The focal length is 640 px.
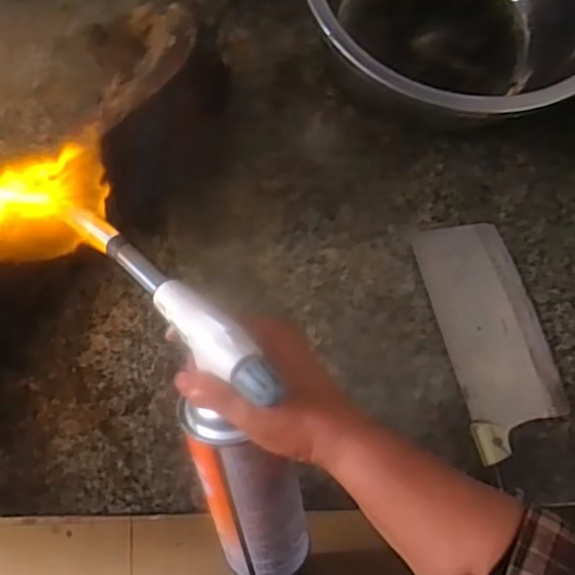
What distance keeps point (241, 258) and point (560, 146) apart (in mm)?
335

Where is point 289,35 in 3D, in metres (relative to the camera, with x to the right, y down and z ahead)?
(0.000, -0.264, 0.676)

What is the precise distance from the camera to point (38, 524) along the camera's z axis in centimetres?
115.9

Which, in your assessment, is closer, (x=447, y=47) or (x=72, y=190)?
(x=72, y=190)

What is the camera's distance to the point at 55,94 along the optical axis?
62.2 centimetres

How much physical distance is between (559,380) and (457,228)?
0.520ft

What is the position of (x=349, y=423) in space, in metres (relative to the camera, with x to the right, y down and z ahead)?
(0.033, 0.075, 0.366)

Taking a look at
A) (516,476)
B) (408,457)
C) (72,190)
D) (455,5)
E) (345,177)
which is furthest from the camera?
(455,5)

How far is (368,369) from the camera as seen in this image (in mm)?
590

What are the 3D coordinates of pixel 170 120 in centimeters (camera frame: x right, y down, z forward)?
(-10.1, -14.3, 54.0)

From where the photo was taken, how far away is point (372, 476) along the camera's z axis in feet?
1.179

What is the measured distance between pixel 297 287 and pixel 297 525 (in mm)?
213

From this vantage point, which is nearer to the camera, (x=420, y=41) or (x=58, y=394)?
(x=58, y=394)

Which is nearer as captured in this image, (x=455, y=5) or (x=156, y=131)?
(x=156, y=131)

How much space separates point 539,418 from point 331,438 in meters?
0.289

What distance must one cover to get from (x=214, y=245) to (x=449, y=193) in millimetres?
233

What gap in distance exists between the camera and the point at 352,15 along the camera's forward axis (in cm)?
69.0

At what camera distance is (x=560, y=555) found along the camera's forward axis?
0.332 m

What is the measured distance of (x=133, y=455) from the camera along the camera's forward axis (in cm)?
52.7

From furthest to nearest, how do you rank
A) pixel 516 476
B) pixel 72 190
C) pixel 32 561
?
pixel 32 561, pixel 516 476, pixel 72 190

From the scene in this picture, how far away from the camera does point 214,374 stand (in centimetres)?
36.2

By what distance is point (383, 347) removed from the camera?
0.596 meters

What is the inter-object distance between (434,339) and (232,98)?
30.3 centimetres
